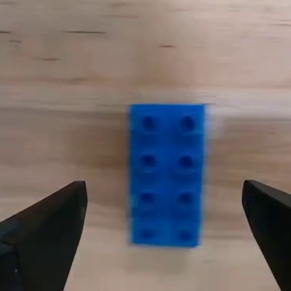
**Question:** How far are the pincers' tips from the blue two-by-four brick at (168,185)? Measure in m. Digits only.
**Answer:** 0.007

